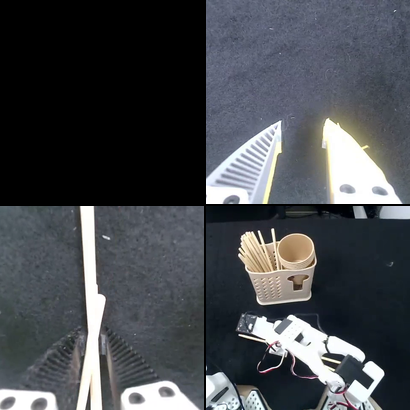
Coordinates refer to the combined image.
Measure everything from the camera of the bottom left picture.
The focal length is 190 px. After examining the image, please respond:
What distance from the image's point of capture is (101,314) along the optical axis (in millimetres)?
111

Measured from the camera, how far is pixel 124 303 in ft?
0.360

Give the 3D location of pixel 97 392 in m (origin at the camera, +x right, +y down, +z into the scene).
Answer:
(-0.003, 0.054, 0.125)

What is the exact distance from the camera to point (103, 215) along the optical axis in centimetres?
9.3

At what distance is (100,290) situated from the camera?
107 mm

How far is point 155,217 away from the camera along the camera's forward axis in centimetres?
9.3

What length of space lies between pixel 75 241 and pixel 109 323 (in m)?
0.049

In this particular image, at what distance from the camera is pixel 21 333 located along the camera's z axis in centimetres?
11.6

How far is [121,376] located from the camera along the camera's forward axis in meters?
0.089

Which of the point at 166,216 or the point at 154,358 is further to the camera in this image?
the point at 154,358

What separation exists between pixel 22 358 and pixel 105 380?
0.054 meters

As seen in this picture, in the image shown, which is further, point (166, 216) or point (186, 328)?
point (186, 328)

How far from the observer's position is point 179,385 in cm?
13.2

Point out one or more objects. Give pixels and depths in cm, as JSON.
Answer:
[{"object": "black table", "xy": [176, 269], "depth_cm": 10.3}]

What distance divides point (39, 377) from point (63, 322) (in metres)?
0.036

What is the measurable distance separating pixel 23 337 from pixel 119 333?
0.189 ft

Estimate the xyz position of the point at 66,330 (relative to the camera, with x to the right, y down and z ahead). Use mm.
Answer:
(-21, 13, 116)
